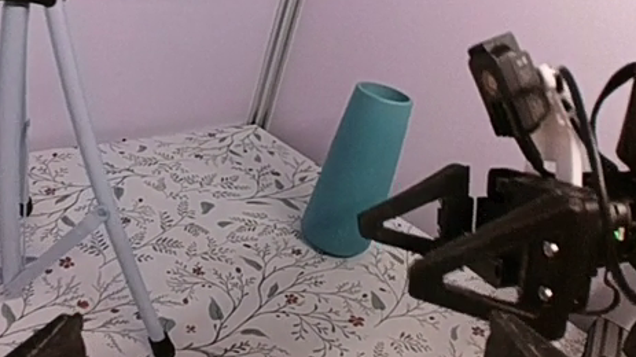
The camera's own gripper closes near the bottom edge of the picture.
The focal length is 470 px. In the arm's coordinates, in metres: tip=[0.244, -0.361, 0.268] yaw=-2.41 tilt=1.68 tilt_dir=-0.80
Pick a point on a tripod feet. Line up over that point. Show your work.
Tripod feet: at (165, 350)
Spot straight below the gripper: below the image
Error right in the image ≈ -0.028 m
Error up in the image ≈ 0.197 m
Image right, in the arm's axes = (cos(yaw), sin(yaw)) = (cos(-2.41), sin(-2.41)) = (-0.744, -0.668)
Image up, in the arm's axes = (-sin(yaw), cos(yaw)) = (0.668, -0.744)
Move = error right · image right + error up · image up = -0.028 · (-0.744, -0.668) + 0.197 · (0.668, -0.744) = (0.152, -0.128) m
Goal = tip + move = (0.244, -0.361) + (0.152, -0.128) = (0.396, -0.489) m
Distance to move = √(0.152² + (-0.128)²) = 0.199 m
Already lined up (within 0.02 m)? 0.199 ≥ 0.02, so no
